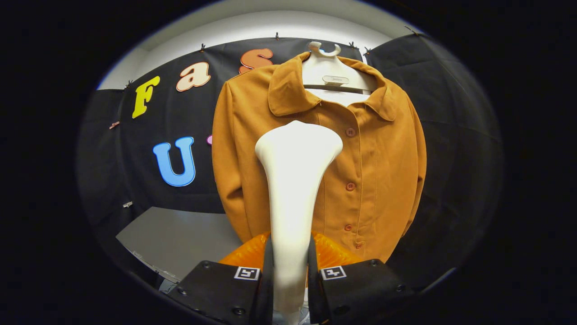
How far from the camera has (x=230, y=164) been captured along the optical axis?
0.732ft

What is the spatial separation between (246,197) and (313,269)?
6.78 inches

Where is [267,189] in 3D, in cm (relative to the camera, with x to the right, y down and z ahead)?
(-3.6, 3.6, 21.7)

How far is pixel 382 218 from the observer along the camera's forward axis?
0.230 metres

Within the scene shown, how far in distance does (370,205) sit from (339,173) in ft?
0.294

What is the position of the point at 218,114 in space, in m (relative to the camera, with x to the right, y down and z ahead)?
(-0.125, -0.106, 0.216)

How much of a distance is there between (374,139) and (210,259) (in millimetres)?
432

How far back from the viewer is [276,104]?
0.663 ft

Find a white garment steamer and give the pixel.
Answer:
(295,180)

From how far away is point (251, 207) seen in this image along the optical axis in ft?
0.724

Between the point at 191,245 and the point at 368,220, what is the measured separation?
414 mm

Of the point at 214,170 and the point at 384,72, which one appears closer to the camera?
the point at 214,170

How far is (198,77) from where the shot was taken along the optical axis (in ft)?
1.853

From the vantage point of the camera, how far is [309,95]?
19.3 centimetres

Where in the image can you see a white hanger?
(331, 74)

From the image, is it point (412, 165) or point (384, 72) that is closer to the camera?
point (412, 165)

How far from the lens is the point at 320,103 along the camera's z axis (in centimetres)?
20.0

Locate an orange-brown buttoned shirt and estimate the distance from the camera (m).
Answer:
(374, 171), 0.219 m

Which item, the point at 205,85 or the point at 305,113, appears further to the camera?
the point at 205,85

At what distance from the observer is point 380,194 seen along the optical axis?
224mm
